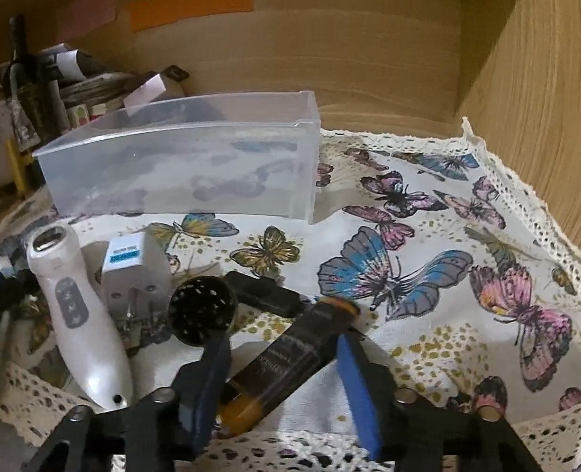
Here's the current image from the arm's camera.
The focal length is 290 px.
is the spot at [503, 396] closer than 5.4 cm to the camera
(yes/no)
No
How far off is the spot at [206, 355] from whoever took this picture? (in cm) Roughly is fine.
The distance between the camera and the spot at [206, 355] comes out to 9 cm.
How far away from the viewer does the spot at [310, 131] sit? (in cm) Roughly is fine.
From the lens, the spot at [310, 131] is about 18 cm away.
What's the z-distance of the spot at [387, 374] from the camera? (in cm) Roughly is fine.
From the lens, the spot at [387, 374] is about 8 cm away.
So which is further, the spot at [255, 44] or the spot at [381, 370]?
Given the spot at [255, 44] and the spot at [381, 370], the farther one from the lens is the spot at [255, 44].
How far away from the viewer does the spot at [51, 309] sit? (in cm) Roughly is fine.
Along the camera's viewing axis, the spot at [51, 309] is 12 cm out.
